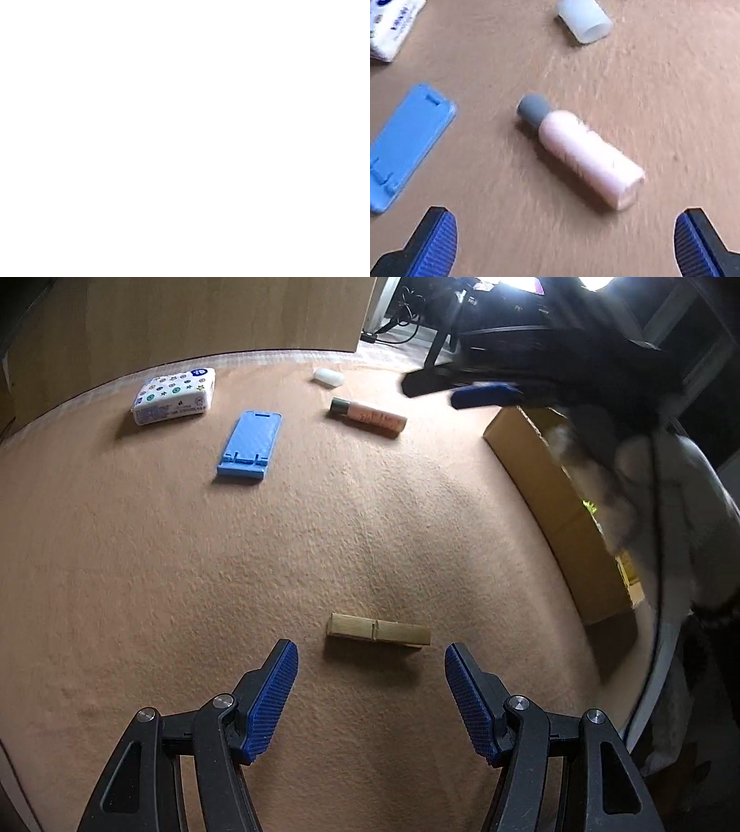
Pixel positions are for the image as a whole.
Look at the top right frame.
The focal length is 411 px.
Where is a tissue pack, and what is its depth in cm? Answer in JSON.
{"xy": [371, 21], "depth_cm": 23.4}
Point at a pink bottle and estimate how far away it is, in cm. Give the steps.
Position in the image: (583, 154)
Edges: (566, 163), (594, 132)
Size in the image = √((594 - 566)² + (163 - 132)²) = 42 px
True size ≈ 1.8 cm
Distance from the camera = focal length × true size / size in the image = 411 × 1.8 / 42 = 17.6 cm
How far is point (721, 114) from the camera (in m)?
0.177
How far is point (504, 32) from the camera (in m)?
0.232
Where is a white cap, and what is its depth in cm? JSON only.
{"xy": [583, 17], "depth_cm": 21.0}
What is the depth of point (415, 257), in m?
0.088
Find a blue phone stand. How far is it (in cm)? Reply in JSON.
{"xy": [400, 157], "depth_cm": 21.2}
